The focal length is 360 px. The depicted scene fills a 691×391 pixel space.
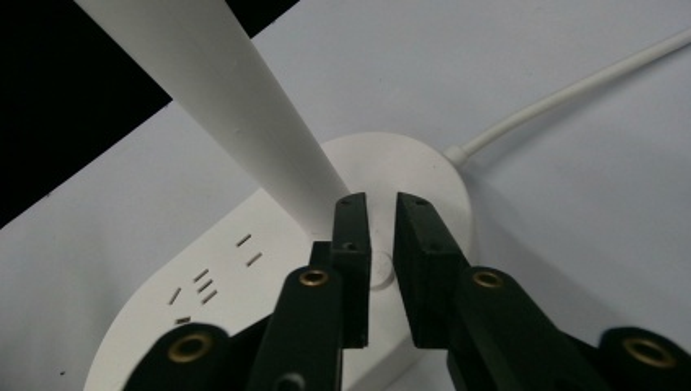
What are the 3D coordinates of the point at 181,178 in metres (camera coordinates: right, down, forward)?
(-0.119, -0.012, 0.257)

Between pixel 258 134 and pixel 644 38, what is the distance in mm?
198

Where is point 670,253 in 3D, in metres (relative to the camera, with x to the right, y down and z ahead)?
(0.114, 0.020, 0.123)

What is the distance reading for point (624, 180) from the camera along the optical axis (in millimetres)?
142

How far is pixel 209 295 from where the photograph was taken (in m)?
0.15

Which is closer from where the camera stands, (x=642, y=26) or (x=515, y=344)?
(x=515, y=344)

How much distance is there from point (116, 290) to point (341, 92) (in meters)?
0.19

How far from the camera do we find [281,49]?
0.31 m

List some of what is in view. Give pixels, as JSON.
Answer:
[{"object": "white cable", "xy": [563, 98]}]

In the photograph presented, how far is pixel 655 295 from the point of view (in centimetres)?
11.8

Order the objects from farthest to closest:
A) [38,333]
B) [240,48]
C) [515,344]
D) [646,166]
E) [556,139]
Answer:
[38,333] → [556,139] → [646,166] → [240,48] → [515,344]

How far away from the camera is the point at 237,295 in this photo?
0.476 ft

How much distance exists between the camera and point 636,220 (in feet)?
0.43

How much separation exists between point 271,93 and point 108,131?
14.79 inches

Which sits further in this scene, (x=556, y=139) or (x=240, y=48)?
(x=556, y=139)

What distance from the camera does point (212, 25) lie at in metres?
0.07

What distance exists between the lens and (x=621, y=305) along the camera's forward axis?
0.395 feet

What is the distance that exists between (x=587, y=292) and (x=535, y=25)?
0.16 metres
